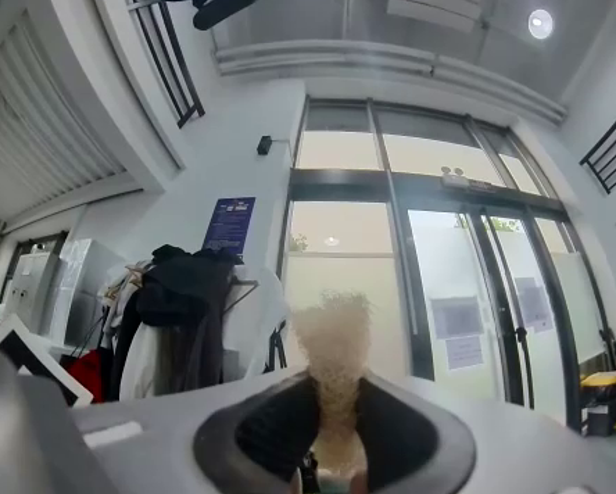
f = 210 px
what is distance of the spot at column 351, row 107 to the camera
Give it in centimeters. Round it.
Roughly 285 centimeters.
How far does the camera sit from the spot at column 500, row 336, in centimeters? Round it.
Roughly 110 centimeters.
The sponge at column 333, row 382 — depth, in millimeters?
Roughly 80 millimeters.
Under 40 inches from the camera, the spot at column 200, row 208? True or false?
False.
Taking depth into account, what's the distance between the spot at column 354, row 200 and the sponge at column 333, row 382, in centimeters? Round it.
Roughly 193 centimeters.
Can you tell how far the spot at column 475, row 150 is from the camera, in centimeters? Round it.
Roughly 227 centimeters.
